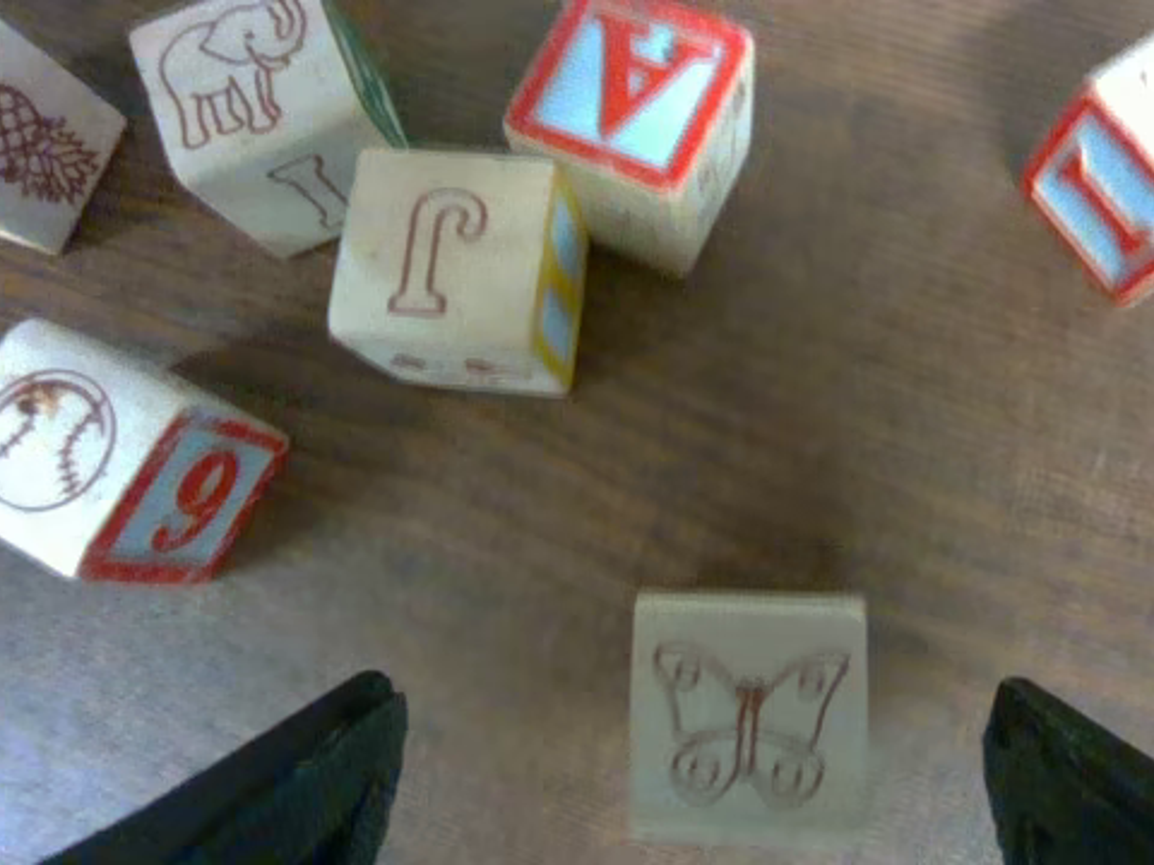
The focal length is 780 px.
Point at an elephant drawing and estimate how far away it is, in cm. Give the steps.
Location: (224, 58)
Edges: (166, 88), (290, 60)
Size in pixels = sqrt((290 - 166)^2 + (88 - 60)^2) = 127 px
True size ≈ 2.0 cm
Distance from the camera = focal length * true size / size in pixels = 780 * 2.0 / 127 = 12.3 cm
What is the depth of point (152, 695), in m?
0.134
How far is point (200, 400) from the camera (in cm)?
11.8
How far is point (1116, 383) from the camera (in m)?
0.138
